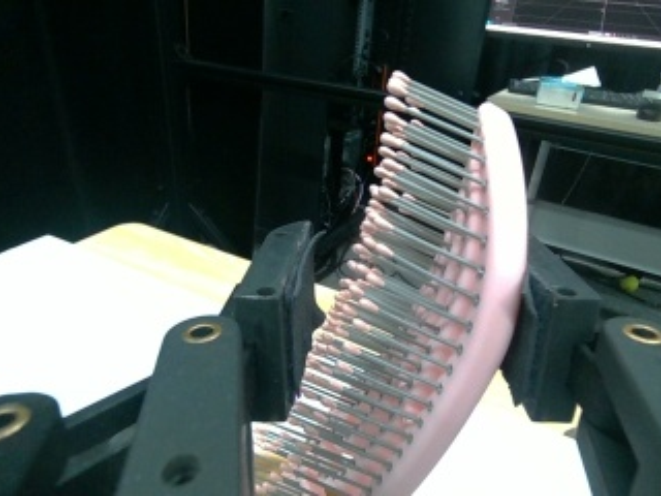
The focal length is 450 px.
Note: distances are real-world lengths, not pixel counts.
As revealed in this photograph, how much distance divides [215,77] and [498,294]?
1.28 m

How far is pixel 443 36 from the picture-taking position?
1.46m

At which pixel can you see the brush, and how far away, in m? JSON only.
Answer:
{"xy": [471, 280], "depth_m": 0.090}

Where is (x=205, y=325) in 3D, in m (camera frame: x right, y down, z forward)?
(-0.020, 0.013, 0.075)

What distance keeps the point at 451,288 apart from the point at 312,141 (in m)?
1.44

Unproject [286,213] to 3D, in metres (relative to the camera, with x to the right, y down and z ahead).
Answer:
(-0.145, -0.114, 1.520)

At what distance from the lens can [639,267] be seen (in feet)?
4.68

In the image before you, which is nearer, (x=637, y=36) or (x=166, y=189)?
(x=637, y=36)

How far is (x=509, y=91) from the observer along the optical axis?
1164 mm

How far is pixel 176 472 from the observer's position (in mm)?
50

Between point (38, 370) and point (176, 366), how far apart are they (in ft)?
1.06

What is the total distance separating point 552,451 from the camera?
27.8cm

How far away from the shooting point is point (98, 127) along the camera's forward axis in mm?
1269

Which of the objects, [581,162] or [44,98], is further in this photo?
[581,162]

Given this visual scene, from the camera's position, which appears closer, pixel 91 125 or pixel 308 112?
pixel 91 125

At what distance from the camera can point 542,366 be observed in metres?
0.07

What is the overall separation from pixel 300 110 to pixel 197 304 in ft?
3.58

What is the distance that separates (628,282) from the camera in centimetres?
169.1
